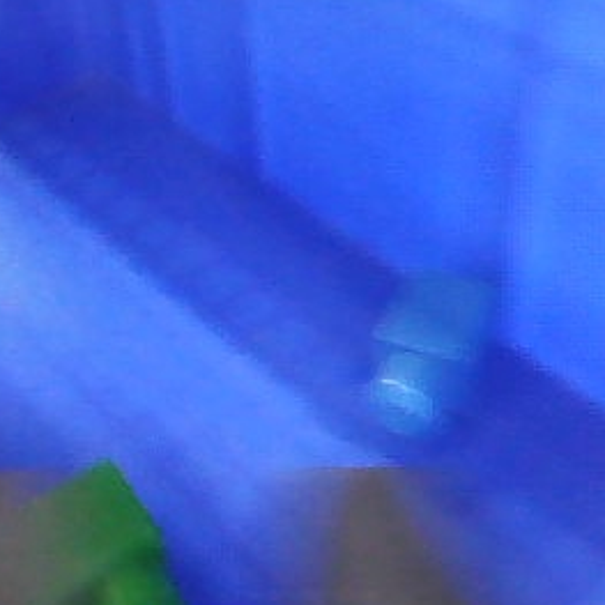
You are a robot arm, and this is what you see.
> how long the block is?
about 5.9 centimetres
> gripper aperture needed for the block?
about 3.6 centimetres
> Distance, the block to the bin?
about 9.5 centimetres
